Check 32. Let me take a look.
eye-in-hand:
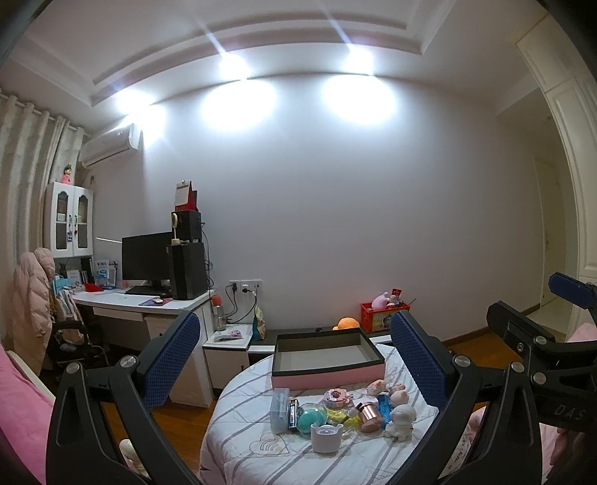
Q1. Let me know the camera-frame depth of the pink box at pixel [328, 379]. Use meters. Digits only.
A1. 0.5

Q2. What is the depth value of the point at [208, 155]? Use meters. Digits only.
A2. 1.7

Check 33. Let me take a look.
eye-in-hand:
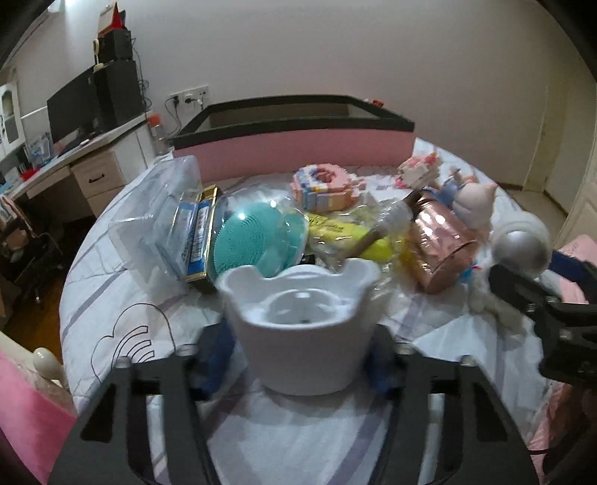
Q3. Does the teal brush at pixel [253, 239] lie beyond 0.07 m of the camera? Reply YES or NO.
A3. YES

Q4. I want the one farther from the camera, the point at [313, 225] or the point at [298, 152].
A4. point at [298, 152]

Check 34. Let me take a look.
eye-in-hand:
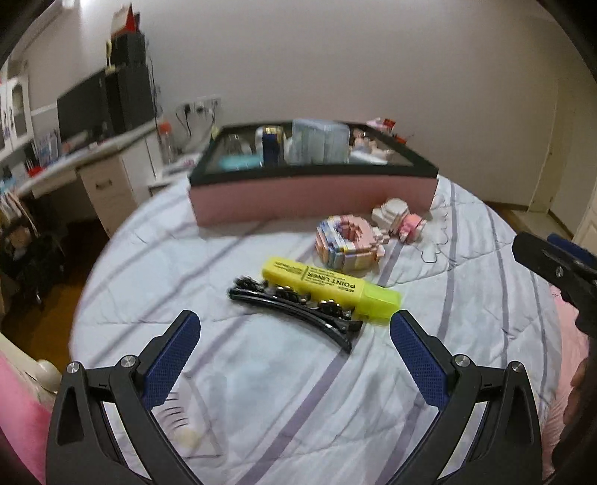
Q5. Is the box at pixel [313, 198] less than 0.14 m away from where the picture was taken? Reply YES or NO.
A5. NO

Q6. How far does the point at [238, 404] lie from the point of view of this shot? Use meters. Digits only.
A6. 0.1

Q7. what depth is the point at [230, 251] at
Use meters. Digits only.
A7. 0.2

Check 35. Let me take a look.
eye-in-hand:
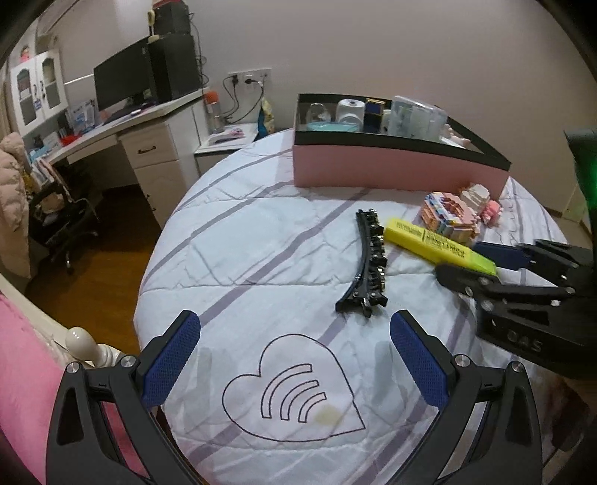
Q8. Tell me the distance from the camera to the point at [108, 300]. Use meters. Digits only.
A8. 0.9

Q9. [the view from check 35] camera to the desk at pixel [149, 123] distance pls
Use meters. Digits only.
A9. 0.7

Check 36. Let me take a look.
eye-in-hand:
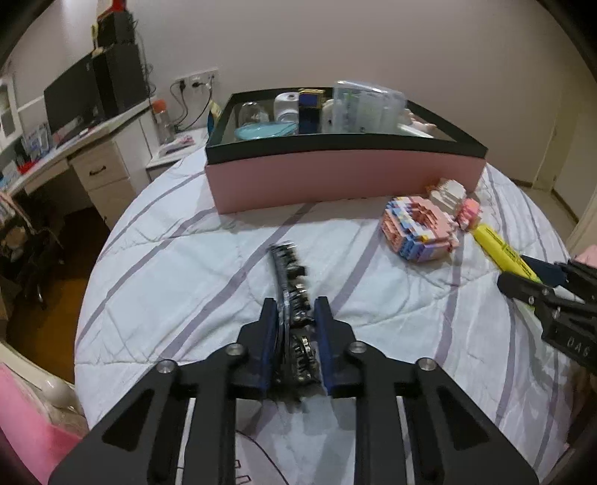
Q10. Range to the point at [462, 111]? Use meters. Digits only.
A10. 1.1

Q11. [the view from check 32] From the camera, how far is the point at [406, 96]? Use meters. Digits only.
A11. 1.6

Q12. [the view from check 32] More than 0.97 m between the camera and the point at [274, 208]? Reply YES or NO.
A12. YES

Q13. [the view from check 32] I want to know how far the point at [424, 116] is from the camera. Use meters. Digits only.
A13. 1.6

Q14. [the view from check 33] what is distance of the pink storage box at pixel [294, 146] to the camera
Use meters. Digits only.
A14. 0.2

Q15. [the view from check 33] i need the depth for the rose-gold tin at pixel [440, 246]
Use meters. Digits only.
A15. 0.1

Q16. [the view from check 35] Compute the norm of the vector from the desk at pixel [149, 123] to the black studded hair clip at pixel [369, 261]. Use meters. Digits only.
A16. 1.0

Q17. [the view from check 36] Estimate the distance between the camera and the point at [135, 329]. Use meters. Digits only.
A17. 0.1

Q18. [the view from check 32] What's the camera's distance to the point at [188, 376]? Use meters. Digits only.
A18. 1.2

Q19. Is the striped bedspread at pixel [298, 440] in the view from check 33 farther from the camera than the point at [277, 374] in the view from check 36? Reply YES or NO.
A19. NO

